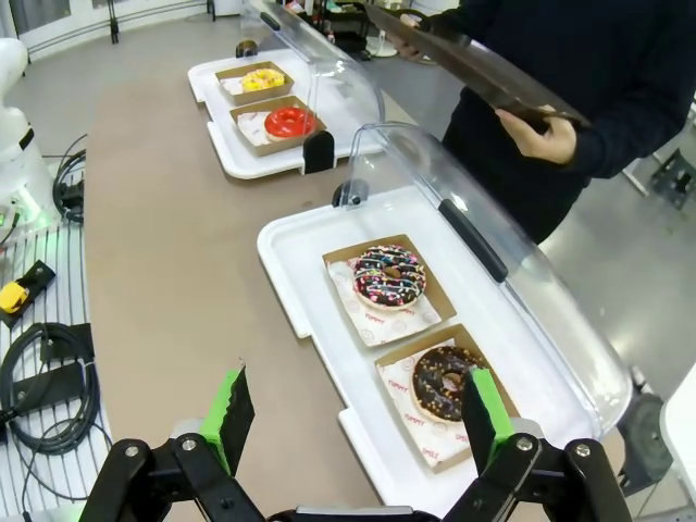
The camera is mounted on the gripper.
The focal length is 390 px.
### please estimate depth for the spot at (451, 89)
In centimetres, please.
About 282.9 centimetres from the camera.

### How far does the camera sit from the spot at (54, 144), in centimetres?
The spot at (54, 144) sits about 185.1 centimetres away.

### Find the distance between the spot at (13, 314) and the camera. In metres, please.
Estimated at 0.541 metres.

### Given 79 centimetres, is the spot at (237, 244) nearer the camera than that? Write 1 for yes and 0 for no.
1

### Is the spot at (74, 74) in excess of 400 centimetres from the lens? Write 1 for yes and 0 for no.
0

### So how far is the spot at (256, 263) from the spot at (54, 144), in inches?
They're about 89.3 inches apart.

